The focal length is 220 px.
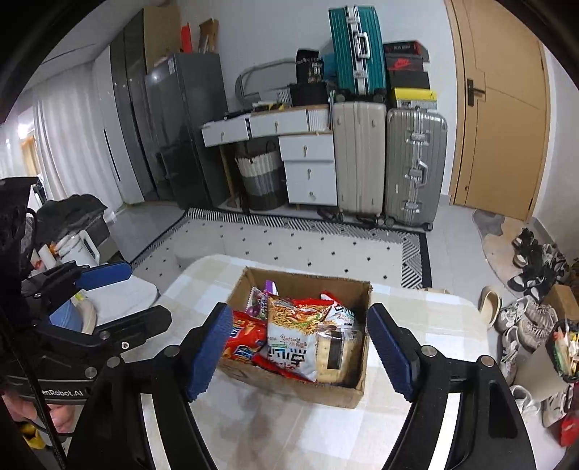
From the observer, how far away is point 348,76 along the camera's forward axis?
3.342 feet

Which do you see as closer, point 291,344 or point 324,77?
point 291,344

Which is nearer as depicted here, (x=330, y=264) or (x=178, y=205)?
(x=330, y=264)

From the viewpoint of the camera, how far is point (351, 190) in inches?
56.56

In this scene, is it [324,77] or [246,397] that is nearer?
[246,397]

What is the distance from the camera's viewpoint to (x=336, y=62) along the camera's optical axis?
3.306 ft

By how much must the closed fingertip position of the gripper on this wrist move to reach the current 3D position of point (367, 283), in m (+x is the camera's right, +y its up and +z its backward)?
(0.098, -0.013, -0.180)

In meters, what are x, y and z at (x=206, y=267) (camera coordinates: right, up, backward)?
(-0.244, -0.047, -0.550)

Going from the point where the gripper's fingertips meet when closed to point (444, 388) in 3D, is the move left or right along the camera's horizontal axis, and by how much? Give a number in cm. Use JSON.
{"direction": "right", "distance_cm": 5.1}

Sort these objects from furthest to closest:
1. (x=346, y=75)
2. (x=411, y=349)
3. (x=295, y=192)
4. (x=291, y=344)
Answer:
1. (x=295, y=192)
2. (x=346, y=75)
3. (x=291, y=344)
4. (x=411, y=349)

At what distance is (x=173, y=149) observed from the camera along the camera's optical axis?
173.3 centimetres

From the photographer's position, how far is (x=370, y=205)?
1.444 meters

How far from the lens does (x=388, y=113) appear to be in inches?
41.19

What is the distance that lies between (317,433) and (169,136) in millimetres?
2332

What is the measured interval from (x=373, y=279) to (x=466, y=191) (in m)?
1.346

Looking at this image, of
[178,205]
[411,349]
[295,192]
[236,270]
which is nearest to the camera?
[411,349]

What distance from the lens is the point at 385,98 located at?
1045mm

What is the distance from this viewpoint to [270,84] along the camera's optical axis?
4.968ft

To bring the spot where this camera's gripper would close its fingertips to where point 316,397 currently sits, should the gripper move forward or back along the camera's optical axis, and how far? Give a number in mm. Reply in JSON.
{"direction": "forward", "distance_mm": 117}

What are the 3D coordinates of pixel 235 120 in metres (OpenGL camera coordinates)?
(-0.462, 0.926, -1.350)

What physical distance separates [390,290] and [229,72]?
88.82 inches

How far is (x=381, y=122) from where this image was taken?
41.98 inches

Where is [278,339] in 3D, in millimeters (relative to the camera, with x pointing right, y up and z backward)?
(-24, -106, -247)

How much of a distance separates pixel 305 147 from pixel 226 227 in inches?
34.34

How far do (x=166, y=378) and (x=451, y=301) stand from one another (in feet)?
1.588

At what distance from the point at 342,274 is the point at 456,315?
857 millimetres

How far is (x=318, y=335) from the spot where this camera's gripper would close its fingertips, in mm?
153
